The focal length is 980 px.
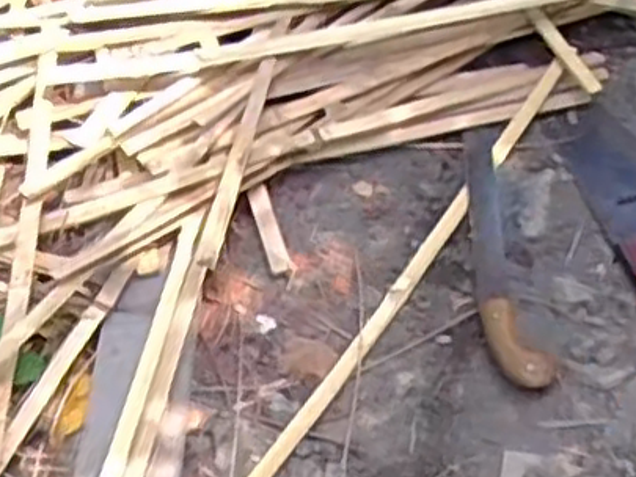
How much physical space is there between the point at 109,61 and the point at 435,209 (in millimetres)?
395

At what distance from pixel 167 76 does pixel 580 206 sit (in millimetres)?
457

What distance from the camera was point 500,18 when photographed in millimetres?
1074

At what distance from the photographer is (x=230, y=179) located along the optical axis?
940mm

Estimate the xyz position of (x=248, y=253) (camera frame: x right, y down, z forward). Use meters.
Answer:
(-0.071, 0.015, 1.002)

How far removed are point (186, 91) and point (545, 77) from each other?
392 millimetres

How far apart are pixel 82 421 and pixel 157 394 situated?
9.4 centimetres

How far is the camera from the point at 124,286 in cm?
97.6

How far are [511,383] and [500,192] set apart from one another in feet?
0.680

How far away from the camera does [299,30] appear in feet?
3.569

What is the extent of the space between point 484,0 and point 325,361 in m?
0.450

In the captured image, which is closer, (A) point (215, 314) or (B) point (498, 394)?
(B) point (498, 394)

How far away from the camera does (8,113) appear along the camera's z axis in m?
1.089

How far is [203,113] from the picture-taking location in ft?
3.323

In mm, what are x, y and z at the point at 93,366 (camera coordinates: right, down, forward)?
(-214, 121, 938)

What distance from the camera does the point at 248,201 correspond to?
102.6 centimetres

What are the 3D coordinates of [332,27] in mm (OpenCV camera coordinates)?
(16, -238, 1090)

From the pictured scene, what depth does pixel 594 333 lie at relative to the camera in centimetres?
90.3

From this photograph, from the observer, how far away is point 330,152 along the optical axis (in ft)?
3.388
